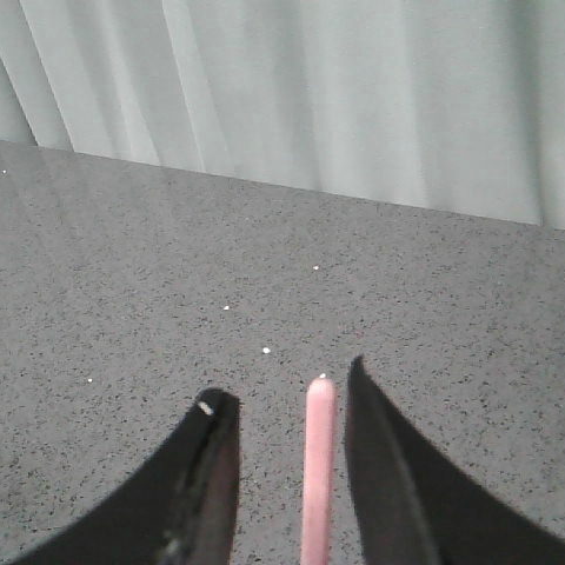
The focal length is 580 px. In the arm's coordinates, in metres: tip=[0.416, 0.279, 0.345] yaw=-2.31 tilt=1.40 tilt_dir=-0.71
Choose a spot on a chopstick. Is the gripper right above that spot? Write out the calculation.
Chopstick: pixel (319, 460)
Going straight down, the gripper lands at: (323, 554)
Offset right in the picture: about 0.003 m
Offset up in the picture: about 0.012 m
Picture right, in the arm's axes = (cos(yaw), sin(yaw)) = (cos(-2.31), sin(-2.31)) = (-0.674, -0.739)
Picture up, in the arm's axes = (-sin(yaw), cos(yaw)) = (0.739, -0.674)
Move = offset right * picture right + offset up * picture up = 0.003 * (-0.674, -0.739) + 0.012 * (0.739, -0.674) = (0.007, -0.010) m
Goal = tip + move = (0.416, 0.279) + (0.007, -0.010) = (0.423, 0.269) m
Distance to move = sqrt(0.007^2 + (-0.010)^2) = 0.012 m
Lined up (within 0.02 m)? 0.012 < 0.02, so yes
